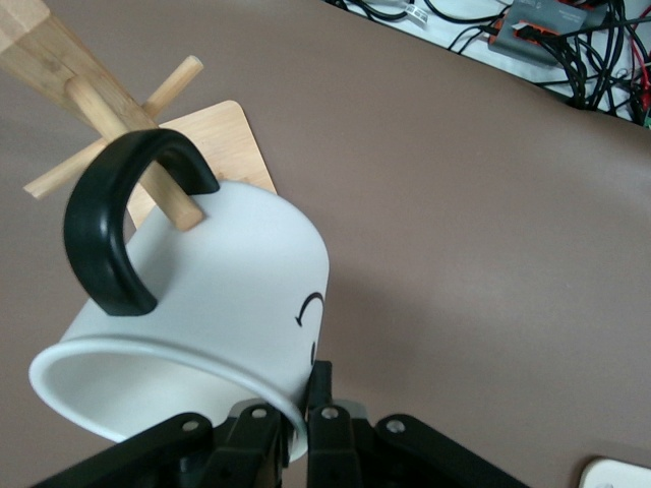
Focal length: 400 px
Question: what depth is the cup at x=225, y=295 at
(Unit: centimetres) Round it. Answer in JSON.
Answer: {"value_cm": 12}

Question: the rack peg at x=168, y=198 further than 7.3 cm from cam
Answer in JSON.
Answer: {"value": true}

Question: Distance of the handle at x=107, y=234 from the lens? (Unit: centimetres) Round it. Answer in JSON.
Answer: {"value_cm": 9}

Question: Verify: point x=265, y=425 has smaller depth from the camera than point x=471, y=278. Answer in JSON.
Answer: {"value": true}

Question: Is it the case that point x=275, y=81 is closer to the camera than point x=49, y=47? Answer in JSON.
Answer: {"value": false}

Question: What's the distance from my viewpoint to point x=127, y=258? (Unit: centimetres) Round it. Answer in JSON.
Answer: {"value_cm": 10}

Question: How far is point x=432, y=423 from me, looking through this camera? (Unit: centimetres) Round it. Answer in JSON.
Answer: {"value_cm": 49}

